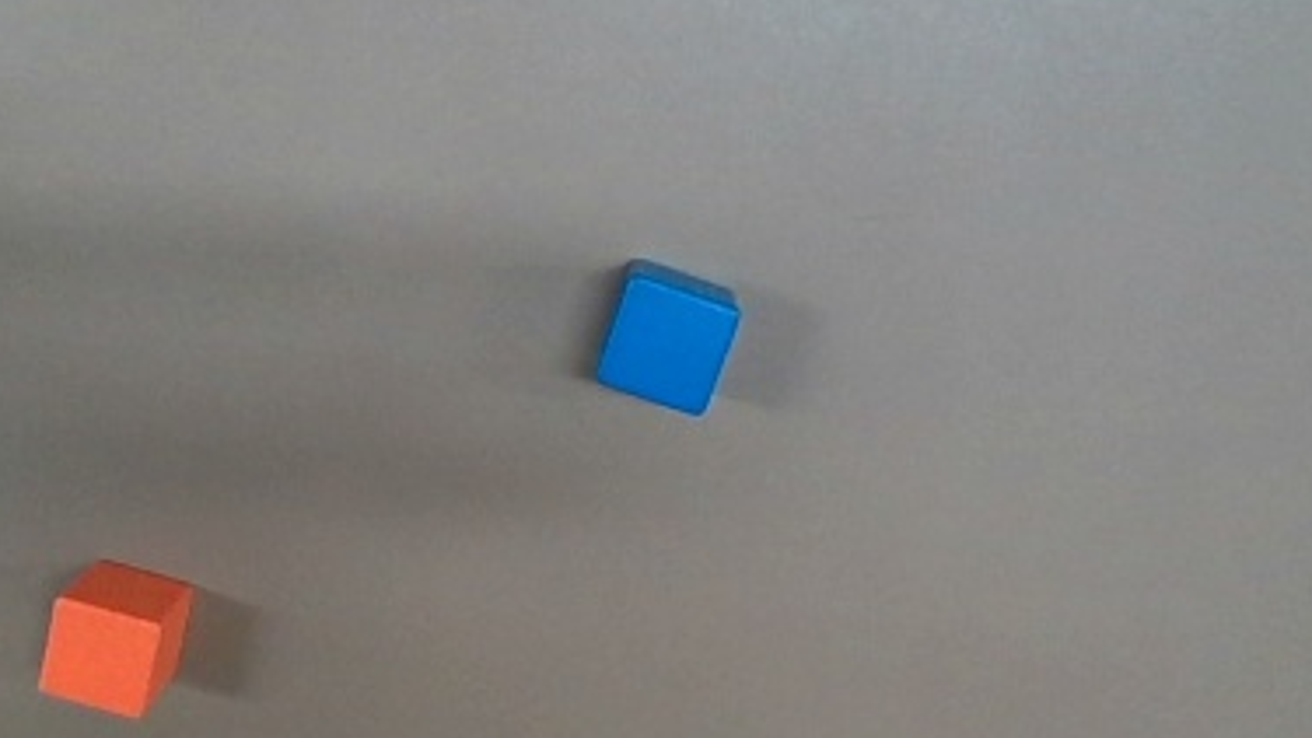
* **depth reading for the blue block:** 57 cm
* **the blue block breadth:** 5 cm
